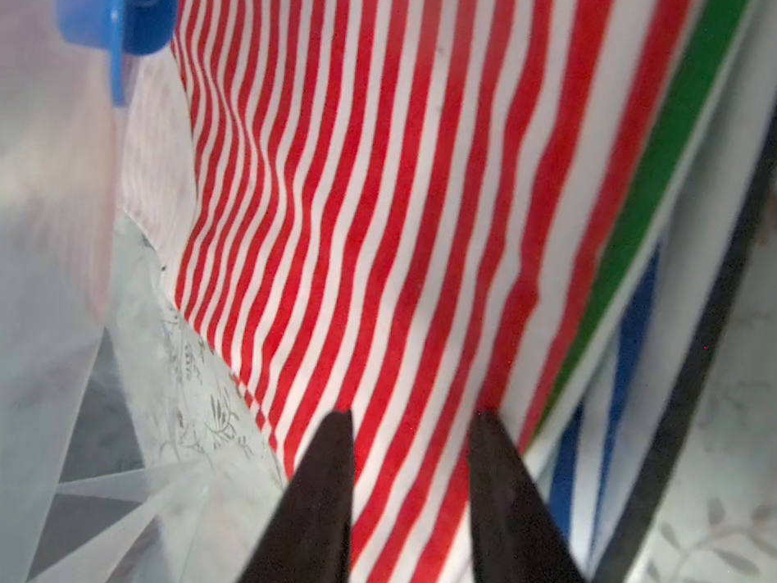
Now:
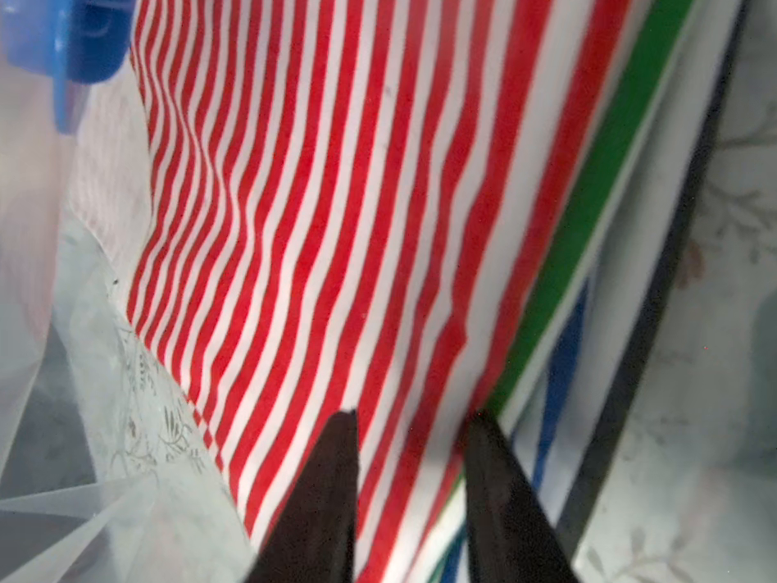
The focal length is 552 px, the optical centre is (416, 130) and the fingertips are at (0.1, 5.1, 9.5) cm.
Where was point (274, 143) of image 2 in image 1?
[321, 117]
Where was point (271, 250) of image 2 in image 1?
[320, 226]
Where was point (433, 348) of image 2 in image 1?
[500, 310]
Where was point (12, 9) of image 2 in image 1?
out of view
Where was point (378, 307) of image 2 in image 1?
[436, 275]
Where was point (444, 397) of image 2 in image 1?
[517, 359]
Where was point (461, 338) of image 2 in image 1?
[533, 297]
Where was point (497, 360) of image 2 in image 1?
[572, 319]
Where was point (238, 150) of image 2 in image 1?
[283, 128]
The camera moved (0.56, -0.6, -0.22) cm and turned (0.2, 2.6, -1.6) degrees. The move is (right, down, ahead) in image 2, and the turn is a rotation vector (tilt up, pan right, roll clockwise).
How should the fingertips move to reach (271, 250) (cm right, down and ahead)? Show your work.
Match in image 1: (320, 226)
Lens distortion: small
Corrected for the turn = (320, 226) rotated by (-0.2, -2.6, 1.6) degrees = (291, 226)
Shift in y = 226 - 250 = -24 px
Pixels from centre = 226 - 130 = 96 px
Depth = (focal length * move down - pixels from centre * move ahead) / shift = (552 * (-0.6) - 96 * (-0.22)) / (-24) = (-331.2 - (-21.12)) / (-24) = -310.08 / (-24) = 12.9 cm
Right of the camera ≈ -3.4 cm
Down from the camera ≈ 2.6 cm
From the fingertips = (right, down, depth) - fingertips = (-3.4, 2.6, 12.9) - (0.1, 5.1, 9.5) = (-3.5, -2.5, 3.4) cm
If I closed now, would that point be between the fingertips? no
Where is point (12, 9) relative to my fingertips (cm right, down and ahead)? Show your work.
Match in image 1: out of view, so can't triangulate
Depth by eye ≈ 9.3 cm
Right of the camera = (x - centre x) * depth / focal length = (12 - 416) * 9.3 / 552 = -6.8 cm
Down from the camera = (y - centre y) * depth / focal length = (9 - 130) * 9.3 / 552 = -2.0 cm
From the fingertips = (right, down, depth) - fingertips = (-6.8, -2.0, 9.3) - (0.1, 5.1, 9.5) = (-6.9, -7.1, -0.2) cm
If I closed now, would that point be between the fingertips? no
